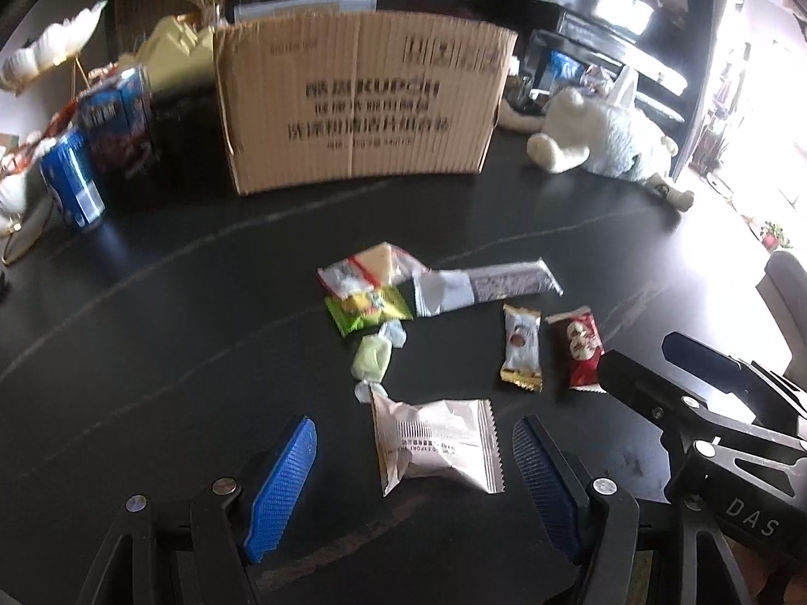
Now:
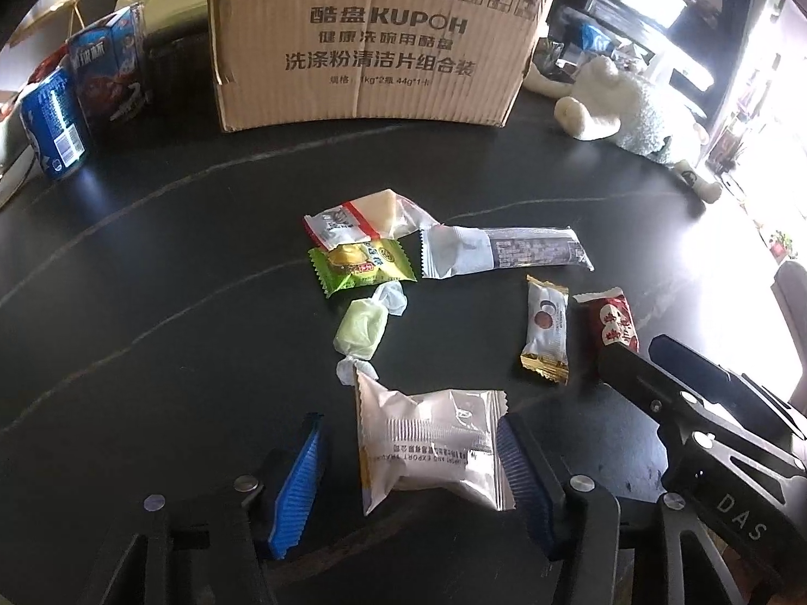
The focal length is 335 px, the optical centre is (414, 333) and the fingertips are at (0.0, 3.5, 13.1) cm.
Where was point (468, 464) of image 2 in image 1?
[462, 455]
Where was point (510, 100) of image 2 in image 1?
[484, 148]
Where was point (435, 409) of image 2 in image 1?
[432, 414]
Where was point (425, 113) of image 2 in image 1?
[411, 168]
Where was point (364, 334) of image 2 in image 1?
[375, 363]
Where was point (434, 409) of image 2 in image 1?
[431, 414]
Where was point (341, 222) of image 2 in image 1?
[348, 274]
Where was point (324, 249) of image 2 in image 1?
[337, 298]
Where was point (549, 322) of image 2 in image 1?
[523, 342]
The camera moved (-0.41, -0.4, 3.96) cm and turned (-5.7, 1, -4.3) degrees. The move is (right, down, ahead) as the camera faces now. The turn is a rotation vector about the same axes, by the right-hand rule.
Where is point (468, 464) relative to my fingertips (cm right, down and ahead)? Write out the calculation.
In image 1: (462, 455)
Lens distortion: small
Corrected for the turn = (462, 455) rotated by (5.7, -1, 4.3) degrees = (447, 421)
Shift in y = 421 - 464 = -43 px
Pixels from centre = 421 - 333 = 88 px
Depth = (focal length × move down - pixels from centre × move ahead) / shift = (335 × (-0.4) - 88 × 3.96) / (-43) = (-134 - 348.48) / (-43) = -482.48 / (-43) = 11.2 cm
Right of the camera ≈ 1.9 cm
Down from the camera ≈ 4.7 cm
From the fingertips = (right, down, depth) - fingertips = (1.9, 4.7, 11.2) - (0.0, 3.5, 13.1) = (1.9, 1.2, -1.9) cm
Between the fingers? yes
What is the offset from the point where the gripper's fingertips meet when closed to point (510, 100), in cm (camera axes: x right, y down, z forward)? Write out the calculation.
In image 1: (484, 148)
Lens distortion: too large to triangulate
Estimated depth ≈ 21.8 cm
Right of the camera ≈ 7.9 cm
Down from the camera ≈ -19.1 cm
From the fingertips = (right, down, depth) - fingertips = (7.9, -19.1, 21.8) - (0.0, 3.5, 13.1) = (7.9, -22.6, 8.7) cm
Between the fingers? no
